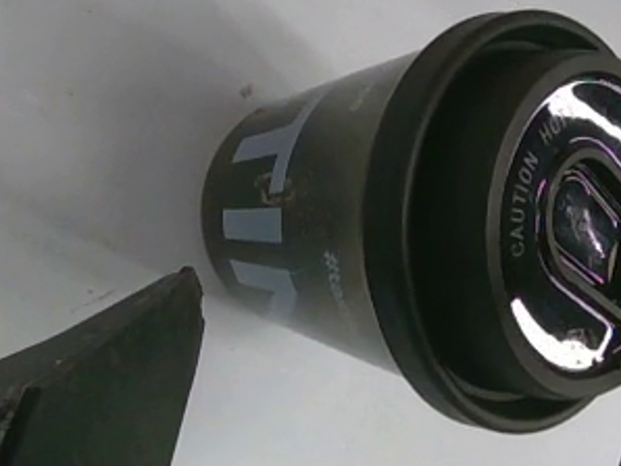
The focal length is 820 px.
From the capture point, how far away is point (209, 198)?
0.227 m

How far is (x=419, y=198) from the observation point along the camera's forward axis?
0.470 ft

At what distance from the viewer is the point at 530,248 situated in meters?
0.149

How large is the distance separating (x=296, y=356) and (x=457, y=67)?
0.425 feet

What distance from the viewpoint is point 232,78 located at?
0.237 metres

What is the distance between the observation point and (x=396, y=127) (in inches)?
5.74

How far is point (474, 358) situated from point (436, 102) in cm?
4.8

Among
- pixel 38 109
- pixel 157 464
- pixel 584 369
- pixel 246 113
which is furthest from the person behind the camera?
pixel 246 113

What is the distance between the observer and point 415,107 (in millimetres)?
146

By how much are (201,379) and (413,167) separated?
116 millimetres

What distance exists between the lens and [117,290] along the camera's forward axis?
0.723 ft

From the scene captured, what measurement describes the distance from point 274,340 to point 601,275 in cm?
11.2

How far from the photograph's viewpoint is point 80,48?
212 mm

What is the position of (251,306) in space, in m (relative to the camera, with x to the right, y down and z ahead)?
(-0.015, 0.020, 0.228)

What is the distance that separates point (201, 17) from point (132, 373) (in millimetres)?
133

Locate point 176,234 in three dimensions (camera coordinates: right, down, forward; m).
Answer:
(-0.035, 0.000, 0.229)

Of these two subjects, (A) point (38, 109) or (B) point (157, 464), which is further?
(A) point (38, 109)

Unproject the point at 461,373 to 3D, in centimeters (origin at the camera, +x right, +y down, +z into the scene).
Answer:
(2.9, 2.7, 15.4)

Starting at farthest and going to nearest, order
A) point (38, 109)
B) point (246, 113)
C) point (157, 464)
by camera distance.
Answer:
point (246, 113), point (38, 109), point (157, 464)

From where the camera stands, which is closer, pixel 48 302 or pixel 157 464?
pixel 157 464

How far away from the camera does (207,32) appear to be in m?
0.232

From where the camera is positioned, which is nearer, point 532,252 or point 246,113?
point 532,252

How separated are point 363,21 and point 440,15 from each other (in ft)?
0.120
